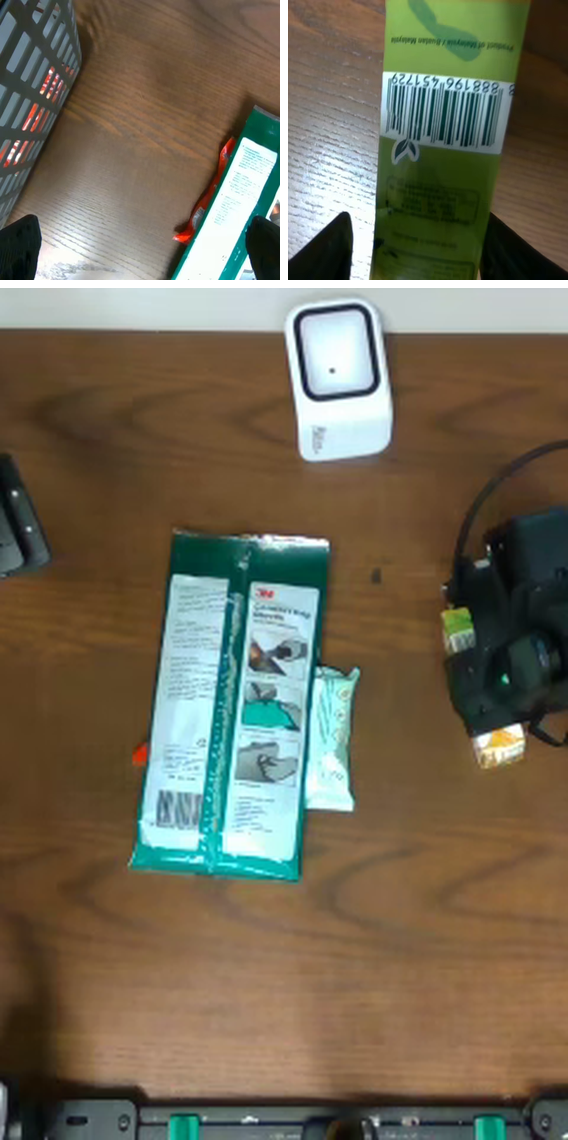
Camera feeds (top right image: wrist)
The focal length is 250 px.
the black barcode at (444, 113) offset from gripper (L/R) ... right by 0.010 m
up-down alignment to the black barcode at (444, 113), tool frame ... up by 0.050 m
